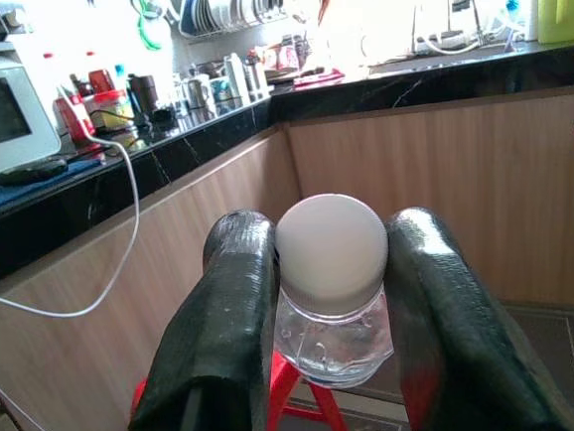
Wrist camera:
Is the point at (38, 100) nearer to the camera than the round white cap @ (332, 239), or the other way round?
It's the round white cap @ (332, 239).
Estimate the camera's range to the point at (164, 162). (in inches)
It's roughly 34.2 inches from the lens.
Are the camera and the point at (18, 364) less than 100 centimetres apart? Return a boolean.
True
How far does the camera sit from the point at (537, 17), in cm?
Close to 116.9 centimetres.
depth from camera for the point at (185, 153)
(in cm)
The camera is 91.7 centimetres from the point at (185, 153).
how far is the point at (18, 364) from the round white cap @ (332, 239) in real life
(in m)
Around 0.728 metres.
